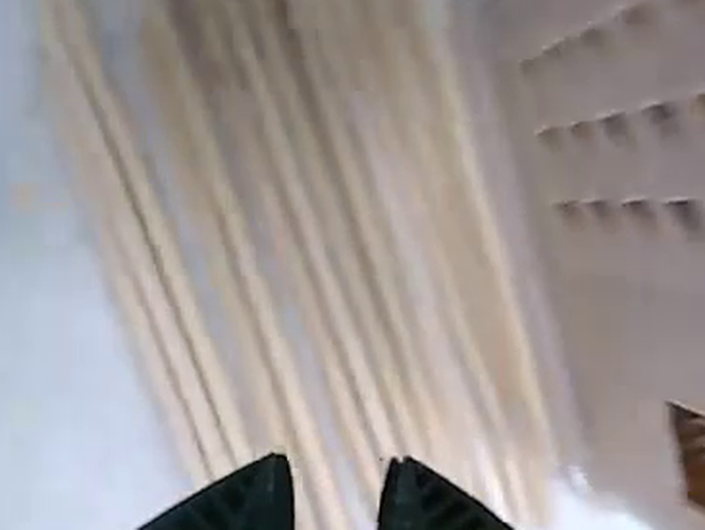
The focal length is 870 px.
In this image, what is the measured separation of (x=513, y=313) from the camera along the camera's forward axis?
22.2 centimetres

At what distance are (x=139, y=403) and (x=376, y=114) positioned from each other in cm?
9.1

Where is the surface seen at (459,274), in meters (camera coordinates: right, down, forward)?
(0.027, 0.002, 0.219)

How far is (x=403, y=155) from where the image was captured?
216mm

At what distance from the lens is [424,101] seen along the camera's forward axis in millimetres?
216

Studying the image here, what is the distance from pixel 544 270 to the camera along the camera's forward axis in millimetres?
218

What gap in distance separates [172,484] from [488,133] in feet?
0.382

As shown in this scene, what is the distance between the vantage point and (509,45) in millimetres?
210

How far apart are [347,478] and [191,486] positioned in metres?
0.039

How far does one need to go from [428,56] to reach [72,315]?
0.105 m

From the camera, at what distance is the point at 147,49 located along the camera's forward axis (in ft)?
0.668

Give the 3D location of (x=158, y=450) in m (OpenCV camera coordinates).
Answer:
(-0.048, 0.045, 0.210)

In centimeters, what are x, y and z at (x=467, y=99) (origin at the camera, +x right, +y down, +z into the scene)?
(2.8, -4.0, 21.7)

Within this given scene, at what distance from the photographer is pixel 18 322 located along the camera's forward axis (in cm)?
20.2

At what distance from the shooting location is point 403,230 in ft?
0.710

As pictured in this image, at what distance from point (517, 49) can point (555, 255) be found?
1.92 inches

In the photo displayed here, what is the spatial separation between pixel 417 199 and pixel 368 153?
16 millimetres

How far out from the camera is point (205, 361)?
0.211m
